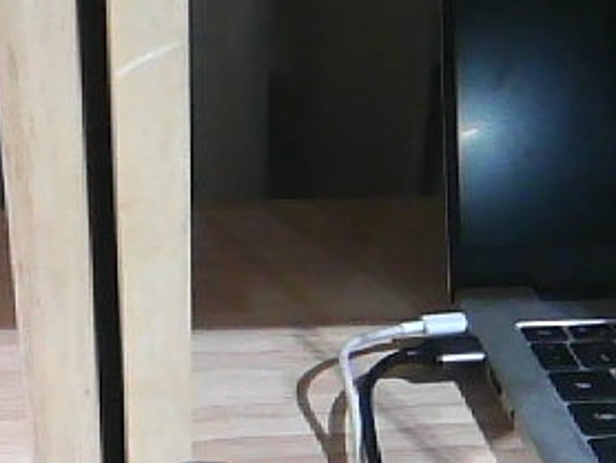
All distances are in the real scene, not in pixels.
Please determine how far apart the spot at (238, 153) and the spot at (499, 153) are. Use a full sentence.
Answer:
The direct distance between the spot at (238, 153) and the spot at (499, 153) works out to 22 centimetres.
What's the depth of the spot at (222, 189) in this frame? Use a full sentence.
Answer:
The spot at (222, 189) appears at a camera distance of 66 centimetres.
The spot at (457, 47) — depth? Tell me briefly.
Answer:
The spot at (457, 47) is at a depth of 47 centimetres.
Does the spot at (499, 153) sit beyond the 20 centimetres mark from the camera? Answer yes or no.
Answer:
yes
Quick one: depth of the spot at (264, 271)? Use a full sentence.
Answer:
The range from the camera to the spot at (264, 271) is 52 centimetres.
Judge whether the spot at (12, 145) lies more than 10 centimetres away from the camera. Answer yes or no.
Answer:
yes
